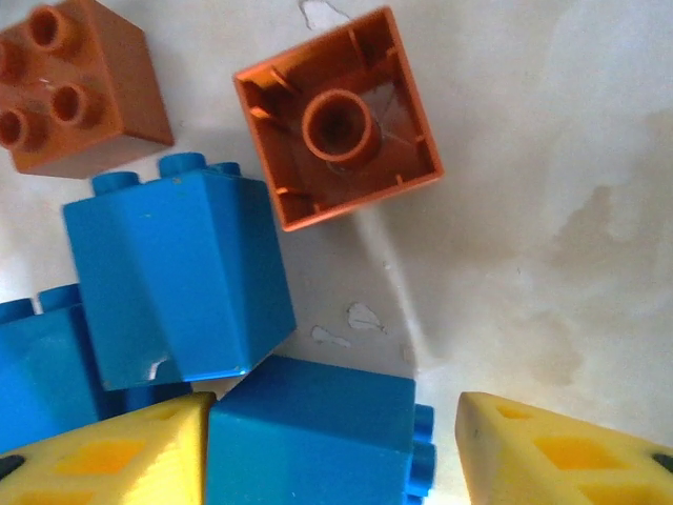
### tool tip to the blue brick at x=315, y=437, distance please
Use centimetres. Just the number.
2.0

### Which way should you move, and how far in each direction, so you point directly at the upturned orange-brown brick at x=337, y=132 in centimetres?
left by 0.0, up by 5.8

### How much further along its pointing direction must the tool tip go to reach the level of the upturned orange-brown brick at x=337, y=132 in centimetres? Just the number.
2.2

